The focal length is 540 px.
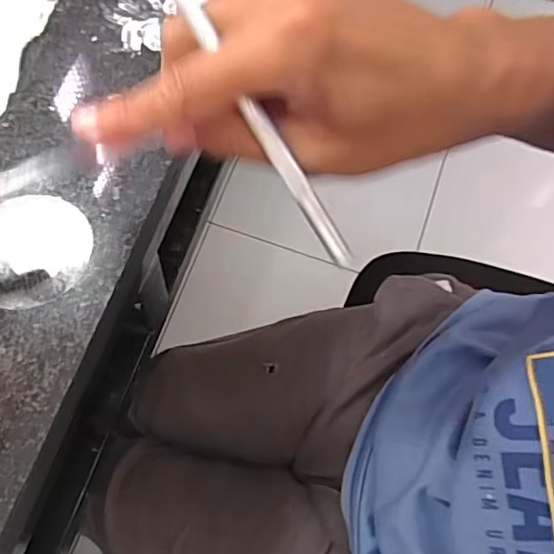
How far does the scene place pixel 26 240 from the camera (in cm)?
23.8

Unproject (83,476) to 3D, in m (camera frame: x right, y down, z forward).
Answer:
(-0.128, 0.130, 0.323)

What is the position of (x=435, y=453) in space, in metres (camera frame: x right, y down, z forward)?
(0.097, 0.117, 0.364)

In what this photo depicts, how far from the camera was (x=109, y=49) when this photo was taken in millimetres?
281

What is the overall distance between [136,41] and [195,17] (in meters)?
0.10

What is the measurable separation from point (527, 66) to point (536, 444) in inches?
7.46

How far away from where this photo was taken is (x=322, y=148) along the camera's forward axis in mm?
214

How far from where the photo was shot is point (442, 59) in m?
0.21

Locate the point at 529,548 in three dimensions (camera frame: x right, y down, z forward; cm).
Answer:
(12.9, 14.5, 30.1)

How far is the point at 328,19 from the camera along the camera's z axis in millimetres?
186

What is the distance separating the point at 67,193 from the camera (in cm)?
24.8

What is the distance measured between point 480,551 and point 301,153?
0.25 metres

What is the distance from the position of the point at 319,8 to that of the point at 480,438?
0.816ft

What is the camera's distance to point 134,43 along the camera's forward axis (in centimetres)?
28.4

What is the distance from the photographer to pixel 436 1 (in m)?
1.44

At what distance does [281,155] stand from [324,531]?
1.102 ft

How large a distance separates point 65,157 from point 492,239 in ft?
1.75

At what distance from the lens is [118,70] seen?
0.28 metres
